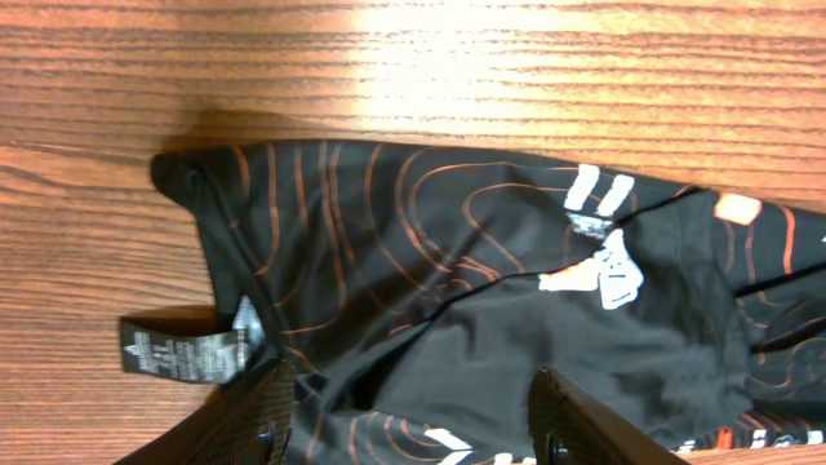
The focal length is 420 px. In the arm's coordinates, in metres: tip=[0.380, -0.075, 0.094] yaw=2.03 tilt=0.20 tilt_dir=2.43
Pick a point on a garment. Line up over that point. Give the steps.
Garment: pixel (394, 247)
Going straight down, the gripper lands at: (373, 236)
Error right in the picture ≈ 0.009 m
Error up in the picture ≈ -0.005 m
Picture right, in the arm's axes = (cos(yaw), sin(yaw)) = (cos(2.03), sin(2.03)) = (-0.443, 0.896)
Picture up, in the arm's axes = (-sin(yaw), cos(yaw)) = (-0.896, -0.443)
Move = error right × picture right + error up × picture up = 0.009 × (-0.443, 0.896) + (-0.005) × (-0.896, -0.443) = (0.000, 0.010) m
Target = tip + move = (0.380, -0.075) + (0.000, 0.010) = (0.380, -0.065) m
Length of the move = √(0.000² + 0.010²) = 0.010 m
Lined up before the move (within 0.02 m)? 0.010 < 0.02, so yes
